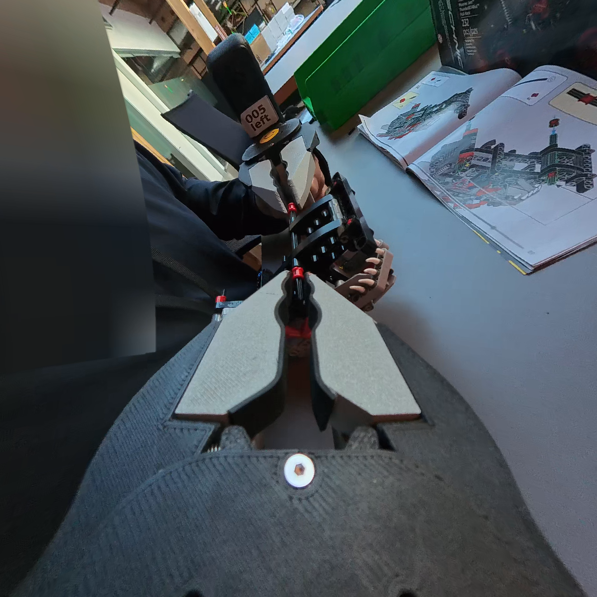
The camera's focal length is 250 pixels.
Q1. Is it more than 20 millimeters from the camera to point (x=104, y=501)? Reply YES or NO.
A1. YES.

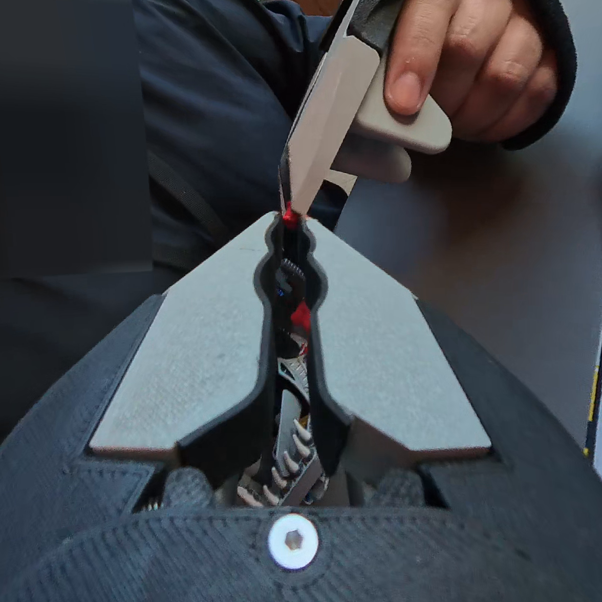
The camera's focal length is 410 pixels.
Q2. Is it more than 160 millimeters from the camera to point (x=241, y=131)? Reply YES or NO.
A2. YES.

